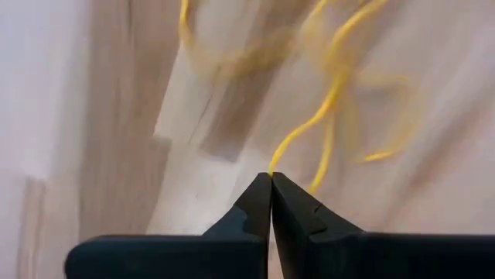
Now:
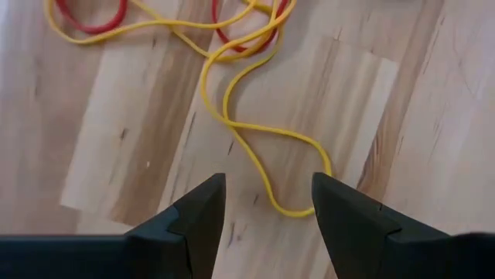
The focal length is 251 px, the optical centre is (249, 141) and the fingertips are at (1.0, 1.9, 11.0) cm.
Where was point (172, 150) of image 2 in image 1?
[265, 91]
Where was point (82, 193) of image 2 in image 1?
[176, 122]
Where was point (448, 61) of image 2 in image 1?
out of view
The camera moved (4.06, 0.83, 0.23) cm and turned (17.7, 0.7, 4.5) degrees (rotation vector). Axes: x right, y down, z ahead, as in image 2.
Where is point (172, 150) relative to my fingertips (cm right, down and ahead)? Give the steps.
Match in image 1: (265, 91)
Lens distortion: small
Corrected for the turn = (265, 91) rotated by (-17.7, -0.7, -4.5) degrees = (261, 168)
Disparity in x = 261 - 172 = 89 px
Pixels from centre = 261 - 249 = 12 px
Depth = (focal length * move right - pixels from centre * move ahead) / disparity = (251 * 4.06 - 12 * 0.23) / 89 = (1019.06 - 2.76) / 89 = 1016.3 / 89 = 11.4 cm
Right of the camera = (x - centre x) * depth / focal length = (172 - 249) * 11.4 / 251 = -3.5 cm
Down from the camera = (y - centre y) * depth / focal length = (150 - 141) * 11.4 / 251 = 0.4 cm
From the fingertips = (right, down, depth) - fingertips = (-3.5, 0.4, 11.4) - (1.0, 1.9, 11.0) = (-4.5, -1.5, 0.4) cm
Would closing now pinch that exact spot? maybe
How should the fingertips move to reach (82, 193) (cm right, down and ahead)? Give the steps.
Match in image 1: (176, 122)
Lens distortion: small
Corrected for the turn = (176, 122) rotated by (-17.7, -0.7, -4.5) degrees = (172, 207)
Disparity in x = 172 - 82 = 90 px
Pixels from centre = 172 - 249 = -77 px
Depth = (focal length * move right - pixels from centre * move ahead) / disparity = (251 * 4.06 - (-77) * 0.23) / 90 = (1019.06 - (-17.71)) / 90 = 1036.77 / 90 = 11.5 cm
Right of the camera = (x - centre x) * depth / focal length = (82 - 249) * 11.5 / 251 = -7.7 cm
Down from the camera = (y - centre y) * depth / focal length = (193 - 141) * 11.5 / 251 = 2.4 cm
From the fingertips = (right, down, depth) - fingertips = (-7.7, 2.4, 11.5) - (1.0, 1.9, 11.0) = (-8.7, 0.5, 0.5) cm
Would closing now pinch that exact spot? no
